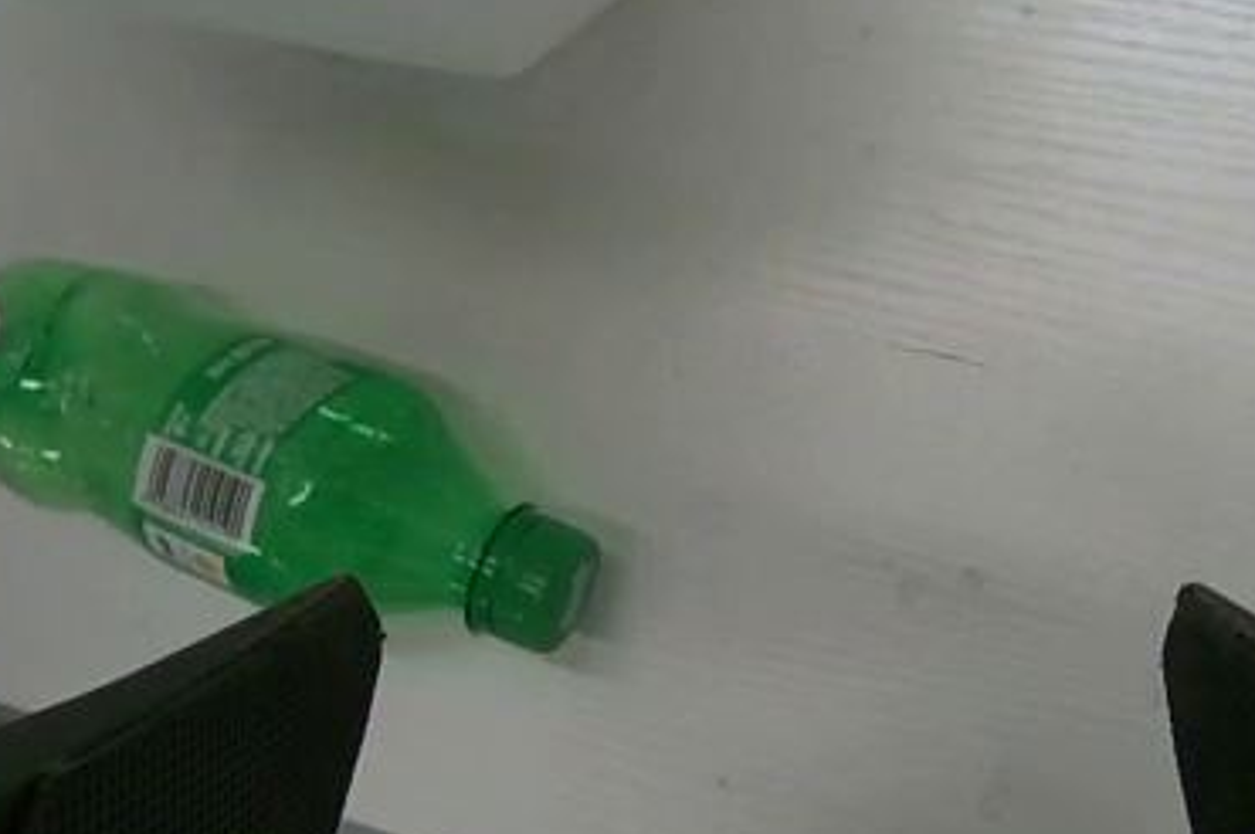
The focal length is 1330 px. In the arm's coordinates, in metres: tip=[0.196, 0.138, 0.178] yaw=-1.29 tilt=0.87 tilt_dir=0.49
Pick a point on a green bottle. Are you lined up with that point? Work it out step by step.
Green bottle: pixel (266, 462)
Going straight down, the gripper lands at: (963, 513)
Offset right in the picture ≈ -0.142 m
Offset up in the picture ≈ 0.012 m
Picture right, in the arm's axes = (cos(yaw), sin(yaw)) = (cos(-1.29), sin(-1.29)) = (0.277, -0.961)
Picture up, in the arm's axes = (-sin(yaw), cos(yaw)) = (0.961, 0.277)
Move = offset right · picture right + offset up · picture up = -0.142 · (0.277, -0.961) + 0.012 · (0.961, 0.277) = (-0.028, 0.140) m
Target = tip + move = (0.196, 0.138) + (-0.028, 0.140) = (0.168, 0.278) m
Distance to move = √((-0.028)² + 0.140²) = 0.143 m
Lined up (within 0.02 m)? 0.143 ≥ 0.02, so no
